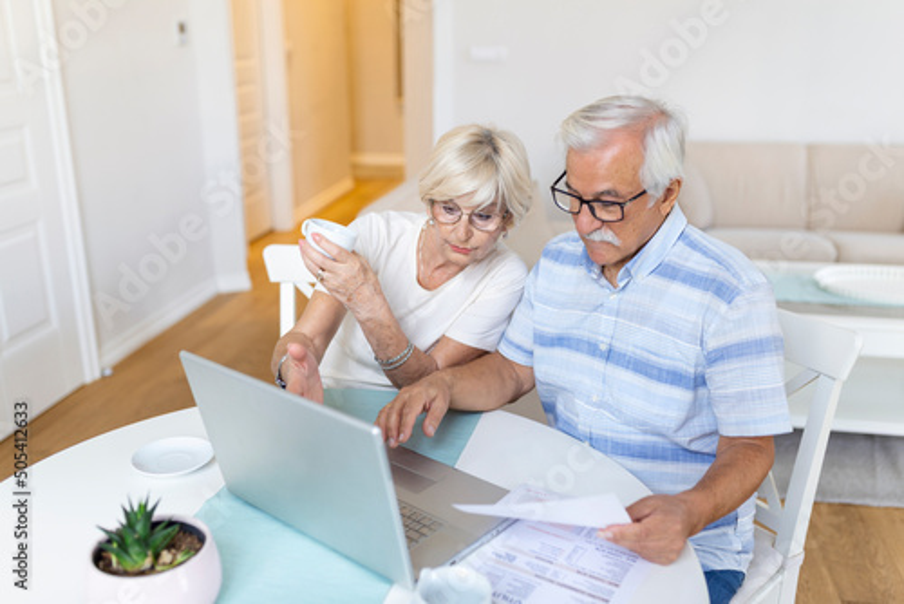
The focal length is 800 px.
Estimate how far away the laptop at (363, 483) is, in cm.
95.7
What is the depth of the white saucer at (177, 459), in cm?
123.2
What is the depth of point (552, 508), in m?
0.944
